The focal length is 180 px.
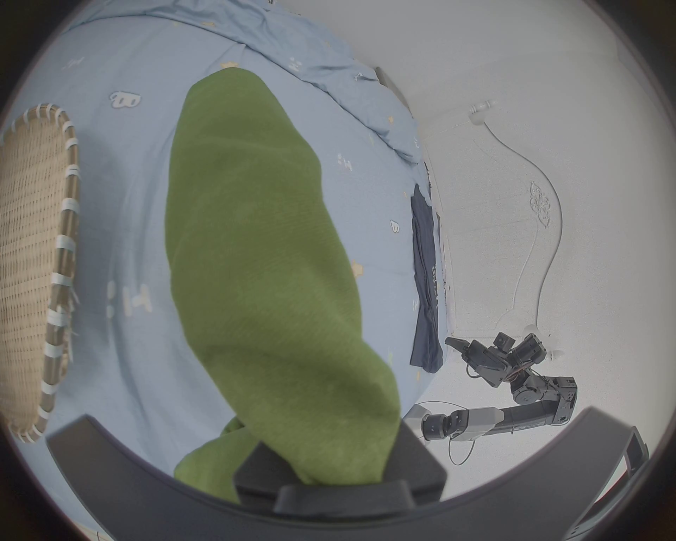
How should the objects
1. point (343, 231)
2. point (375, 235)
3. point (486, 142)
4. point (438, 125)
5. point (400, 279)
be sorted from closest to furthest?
point (343, 231) → point (375, 235) → point (400, 279) → point (486, 142) → point (438, 125)

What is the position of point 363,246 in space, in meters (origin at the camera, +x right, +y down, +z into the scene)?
(0.055, -0.050, 0.379)

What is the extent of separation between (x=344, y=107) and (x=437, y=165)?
78.6cm

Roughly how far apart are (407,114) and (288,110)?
2.220 feet

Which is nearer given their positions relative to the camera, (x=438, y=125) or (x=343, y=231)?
(x=343, y=231)

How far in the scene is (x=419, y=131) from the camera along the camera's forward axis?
0.99m

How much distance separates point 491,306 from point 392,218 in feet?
2.26

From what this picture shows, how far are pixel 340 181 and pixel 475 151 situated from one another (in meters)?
0.98

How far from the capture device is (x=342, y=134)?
383mm

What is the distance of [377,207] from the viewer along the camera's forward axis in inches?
17.50

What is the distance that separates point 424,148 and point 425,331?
1.10 metres

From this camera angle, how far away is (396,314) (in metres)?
0.45

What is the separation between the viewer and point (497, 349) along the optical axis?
27.7 centimetres

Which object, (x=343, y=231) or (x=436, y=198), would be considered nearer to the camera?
(x=343, y=231)

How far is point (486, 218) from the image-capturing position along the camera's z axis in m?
0.74

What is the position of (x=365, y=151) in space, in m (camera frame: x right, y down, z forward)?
(0.077, -0.332, 0.450)

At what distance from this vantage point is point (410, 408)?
47.6cm

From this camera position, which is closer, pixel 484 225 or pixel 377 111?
pixel 377 111

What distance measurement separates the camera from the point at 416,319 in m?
0.54

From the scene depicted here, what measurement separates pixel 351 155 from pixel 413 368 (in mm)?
631

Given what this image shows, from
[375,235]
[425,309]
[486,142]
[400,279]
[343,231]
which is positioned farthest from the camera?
[486,142]

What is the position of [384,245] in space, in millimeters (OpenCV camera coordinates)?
(117, -64, 446)

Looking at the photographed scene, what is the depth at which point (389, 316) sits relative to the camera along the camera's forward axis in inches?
16.59
